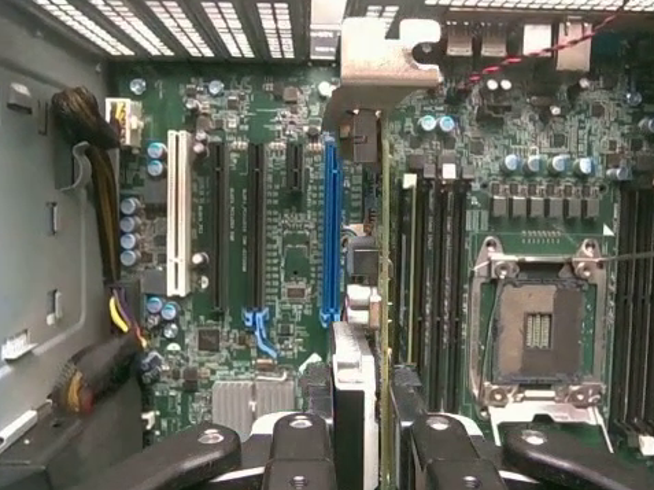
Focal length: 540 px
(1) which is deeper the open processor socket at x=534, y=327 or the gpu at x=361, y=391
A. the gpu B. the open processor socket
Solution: B. the open processor socket
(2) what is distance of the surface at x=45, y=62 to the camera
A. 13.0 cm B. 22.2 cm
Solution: B. 22.2 cm
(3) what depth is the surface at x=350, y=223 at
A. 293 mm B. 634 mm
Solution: A. 293 mm
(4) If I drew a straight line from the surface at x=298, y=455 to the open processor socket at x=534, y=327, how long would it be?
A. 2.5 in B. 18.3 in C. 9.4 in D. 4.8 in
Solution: C. 9.4 in
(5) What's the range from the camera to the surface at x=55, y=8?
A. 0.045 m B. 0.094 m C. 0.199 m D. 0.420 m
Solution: C. 0.199 m
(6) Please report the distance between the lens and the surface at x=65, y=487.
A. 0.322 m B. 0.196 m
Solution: B. 0.196 m
